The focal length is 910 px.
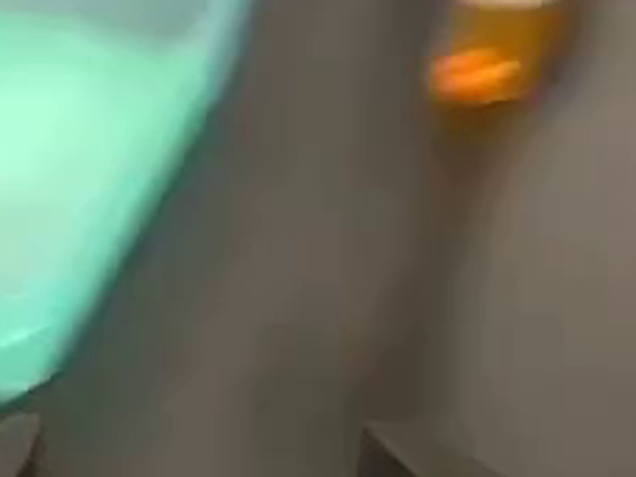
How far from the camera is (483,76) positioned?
483mm

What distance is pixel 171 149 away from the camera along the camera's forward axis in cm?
40.5

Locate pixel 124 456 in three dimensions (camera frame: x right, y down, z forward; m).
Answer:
(-0.069, 0.077, 0.312)

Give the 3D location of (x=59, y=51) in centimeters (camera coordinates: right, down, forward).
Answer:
(-13.6, -9.9, 46.8)

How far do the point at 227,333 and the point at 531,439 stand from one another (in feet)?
0.391

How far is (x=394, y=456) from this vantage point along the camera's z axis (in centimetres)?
9.7

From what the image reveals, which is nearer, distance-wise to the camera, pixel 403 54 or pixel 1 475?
pixel 1 475

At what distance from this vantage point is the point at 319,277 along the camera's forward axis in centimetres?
38.9

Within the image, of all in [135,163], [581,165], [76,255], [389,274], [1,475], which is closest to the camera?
[1,475]

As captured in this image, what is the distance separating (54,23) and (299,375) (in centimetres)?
25.4

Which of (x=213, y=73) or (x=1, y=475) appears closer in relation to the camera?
(x=1, y=475)

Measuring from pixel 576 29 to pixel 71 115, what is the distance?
0.961ft

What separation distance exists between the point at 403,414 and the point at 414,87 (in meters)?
0.205

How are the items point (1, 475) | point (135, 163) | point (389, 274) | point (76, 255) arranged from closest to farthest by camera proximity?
1. point (1, 475)
2. point (76, 255)
3. point (135, 163)
4. point (389, 274)

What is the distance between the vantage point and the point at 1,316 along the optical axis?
280 millimetres

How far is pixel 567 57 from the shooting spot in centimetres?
53.4

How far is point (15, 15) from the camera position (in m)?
0.483

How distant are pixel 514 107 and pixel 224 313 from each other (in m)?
0.210

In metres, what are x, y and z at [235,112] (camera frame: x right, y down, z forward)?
(-0.043, -0.062, 0.457)

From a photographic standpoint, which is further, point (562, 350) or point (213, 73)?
point (213, 73)

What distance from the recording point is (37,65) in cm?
45.6

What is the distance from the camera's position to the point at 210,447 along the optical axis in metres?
0.322

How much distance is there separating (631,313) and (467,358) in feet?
0.260
